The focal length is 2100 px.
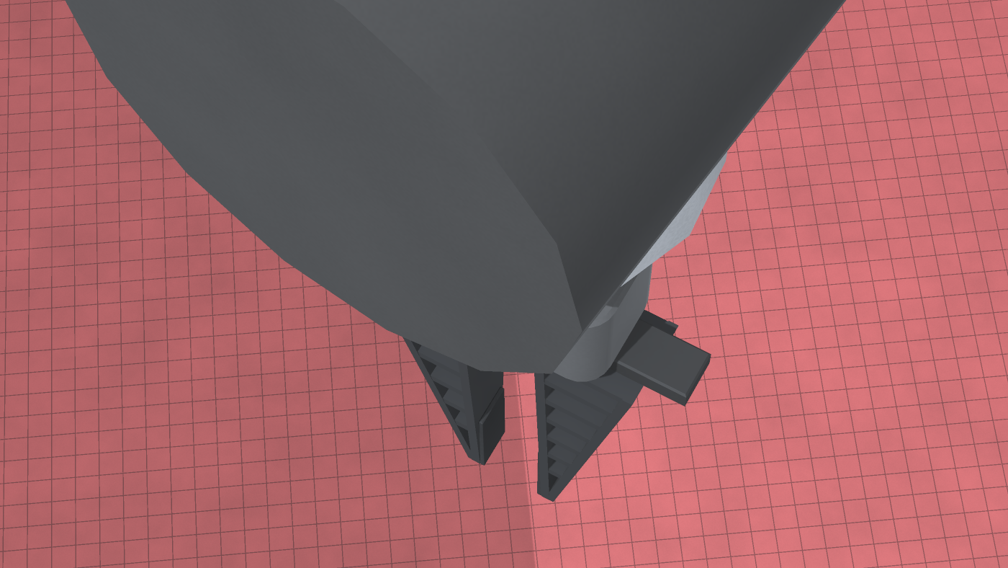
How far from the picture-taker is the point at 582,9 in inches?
12.03

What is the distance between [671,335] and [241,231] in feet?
4.36

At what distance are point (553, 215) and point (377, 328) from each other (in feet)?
4.75

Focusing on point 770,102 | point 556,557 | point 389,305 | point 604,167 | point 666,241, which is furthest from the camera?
point 770,102

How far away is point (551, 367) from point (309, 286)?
4.681 feet

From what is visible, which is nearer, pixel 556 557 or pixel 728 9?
pixel 728 9

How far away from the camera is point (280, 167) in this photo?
357mm

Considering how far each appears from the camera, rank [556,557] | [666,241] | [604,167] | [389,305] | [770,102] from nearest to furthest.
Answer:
[604,167] → [389,305] → [666,241] → [556,557] → [770,102]

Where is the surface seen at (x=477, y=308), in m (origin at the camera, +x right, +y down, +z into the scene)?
(-0.004, 0.004, 0.349)

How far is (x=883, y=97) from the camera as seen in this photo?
6.059 ft

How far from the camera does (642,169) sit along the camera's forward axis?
1.053 ft

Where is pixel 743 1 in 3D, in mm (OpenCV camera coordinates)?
(37, -44, 326)

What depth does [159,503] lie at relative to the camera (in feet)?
5.52

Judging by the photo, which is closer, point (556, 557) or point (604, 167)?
point (604, 167)

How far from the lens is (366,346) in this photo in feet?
5.71

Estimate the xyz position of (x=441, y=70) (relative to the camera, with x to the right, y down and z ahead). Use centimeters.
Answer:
(-0.9, -3.0, 29.5)

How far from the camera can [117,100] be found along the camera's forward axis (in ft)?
6.05

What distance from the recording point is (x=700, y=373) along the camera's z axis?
1.580ft

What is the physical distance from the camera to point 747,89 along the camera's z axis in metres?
0.34

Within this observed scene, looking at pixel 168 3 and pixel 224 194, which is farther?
pixel 224 194

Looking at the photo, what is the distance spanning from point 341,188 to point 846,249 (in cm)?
147.0

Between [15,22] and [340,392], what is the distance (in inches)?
18.45

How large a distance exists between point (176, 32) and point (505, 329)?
0.237 feet
